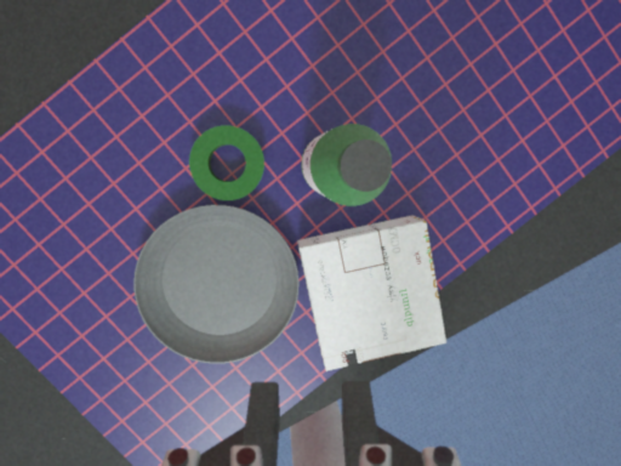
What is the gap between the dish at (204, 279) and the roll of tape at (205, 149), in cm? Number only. 0.5
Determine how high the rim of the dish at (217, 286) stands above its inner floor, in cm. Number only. 1.9
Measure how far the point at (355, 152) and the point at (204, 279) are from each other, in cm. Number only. 21.7
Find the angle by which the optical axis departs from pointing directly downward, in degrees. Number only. 10
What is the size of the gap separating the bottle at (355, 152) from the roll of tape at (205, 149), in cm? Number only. 3.3
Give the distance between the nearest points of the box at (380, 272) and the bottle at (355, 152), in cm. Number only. 3.4
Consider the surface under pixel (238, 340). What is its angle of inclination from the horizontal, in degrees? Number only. 38
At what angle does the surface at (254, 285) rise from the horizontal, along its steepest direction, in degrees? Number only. 0
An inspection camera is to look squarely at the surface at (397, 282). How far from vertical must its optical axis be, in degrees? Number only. 0
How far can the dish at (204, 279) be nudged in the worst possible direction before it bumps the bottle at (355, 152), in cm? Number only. 4.8
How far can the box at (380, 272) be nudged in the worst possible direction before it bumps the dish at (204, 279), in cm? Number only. 0.6
